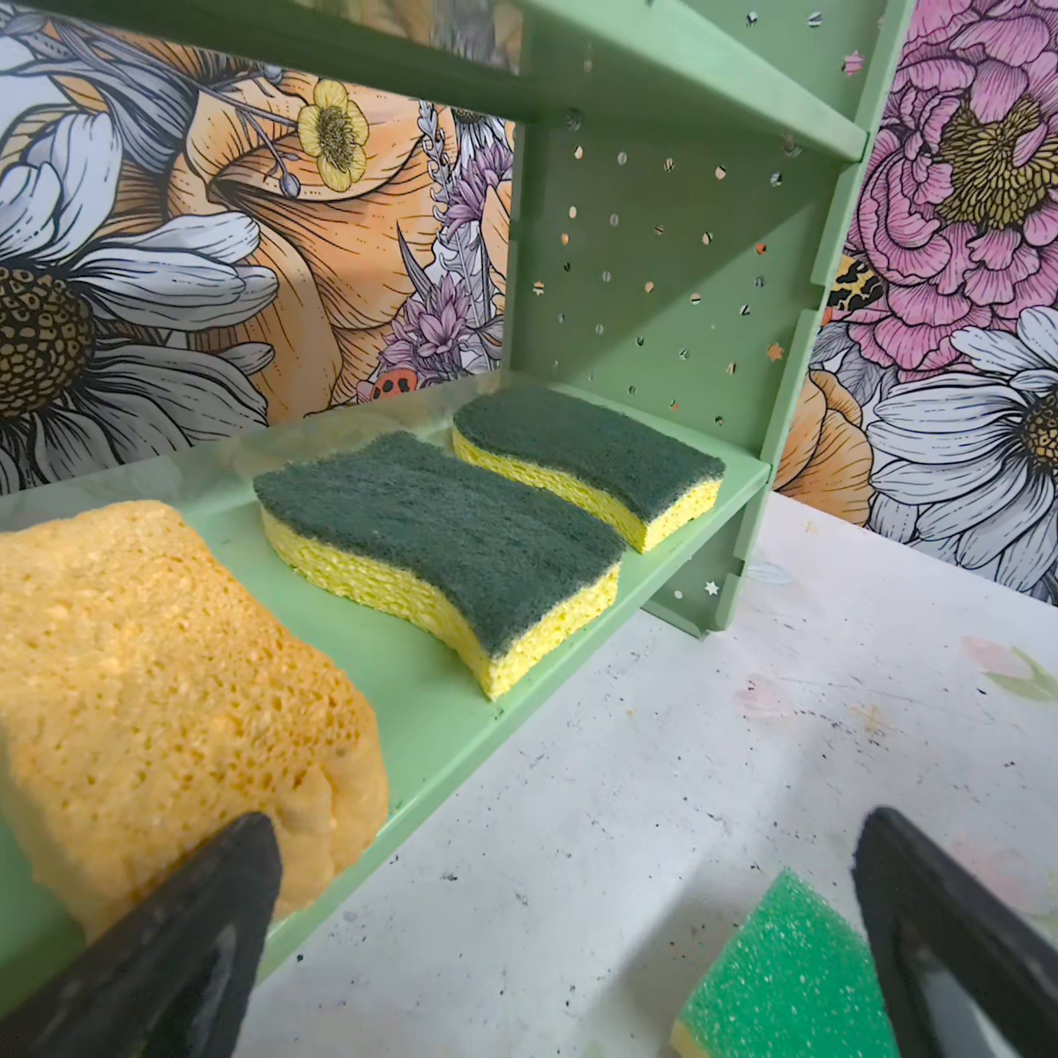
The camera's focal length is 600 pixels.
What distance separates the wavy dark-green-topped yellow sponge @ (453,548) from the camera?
0.177 m
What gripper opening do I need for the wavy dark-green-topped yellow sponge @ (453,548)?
0.060 m
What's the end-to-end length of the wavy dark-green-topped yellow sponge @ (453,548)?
0.109 m
